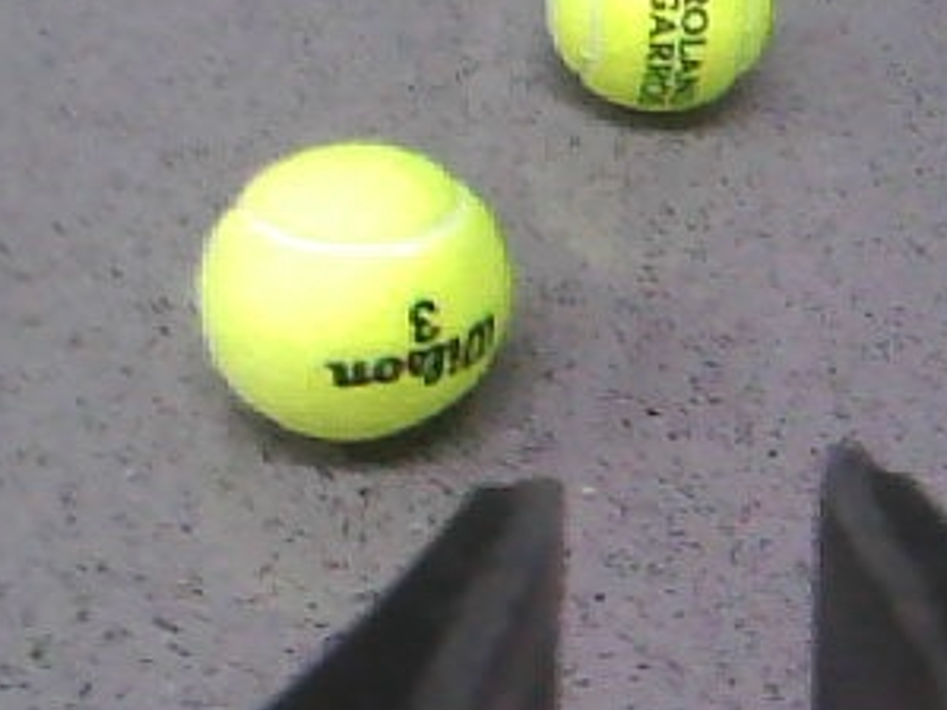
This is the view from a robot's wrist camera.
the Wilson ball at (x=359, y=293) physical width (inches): 2.7
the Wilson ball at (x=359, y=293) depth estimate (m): 0.327
